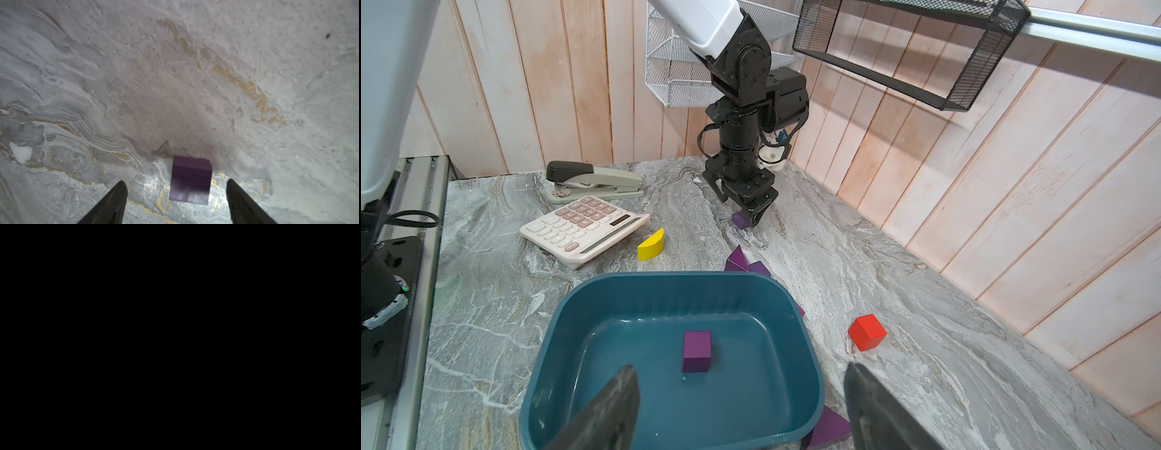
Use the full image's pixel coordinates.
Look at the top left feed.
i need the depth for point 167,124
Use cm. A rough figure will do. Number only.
10

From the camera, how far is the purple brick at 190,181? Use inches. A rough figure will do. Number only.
4

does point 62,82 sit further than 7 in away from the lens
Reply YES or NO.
NO

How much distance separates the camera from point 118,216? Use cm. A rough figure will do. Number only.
8

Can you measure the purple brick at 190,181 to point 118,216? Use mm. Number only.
52

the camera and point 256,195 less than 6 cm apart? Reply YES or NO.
NO

